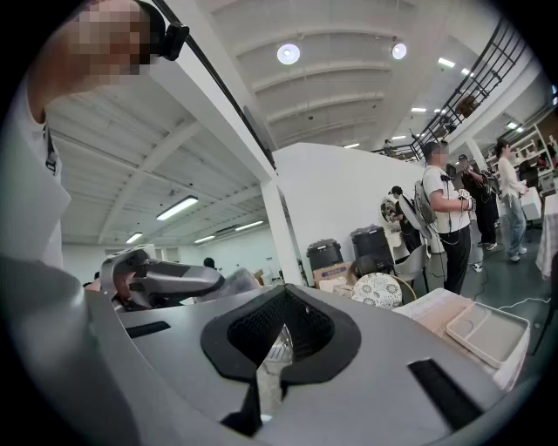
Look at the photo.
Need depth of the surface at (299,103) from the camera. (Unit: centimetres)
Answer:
Approx. 368.8 centimetres
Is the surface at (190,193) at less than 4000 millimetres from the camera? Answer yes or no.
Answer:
Yes
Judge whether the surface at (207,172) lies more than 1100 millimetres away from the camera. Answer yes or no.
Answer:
Yes
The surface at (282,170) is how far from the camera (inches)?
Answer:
Approx. 117.0 inches
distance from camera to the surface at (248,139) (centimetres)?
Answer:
Approx. 141.0 centimetres
